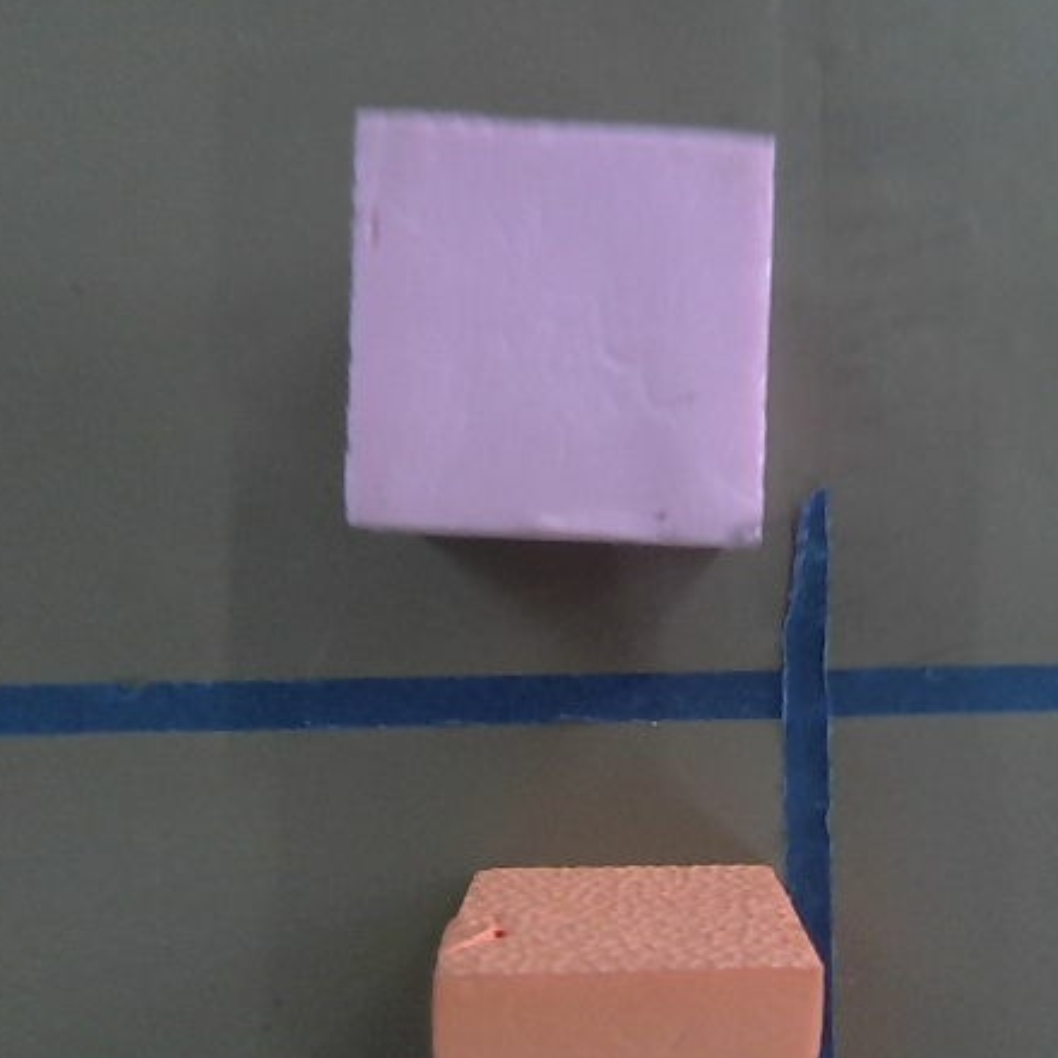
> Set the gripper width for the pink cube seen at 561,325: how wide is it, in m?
Just about 0.062 m.
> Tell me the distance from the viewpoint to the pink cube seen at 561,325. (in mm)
167 mm from the camera.
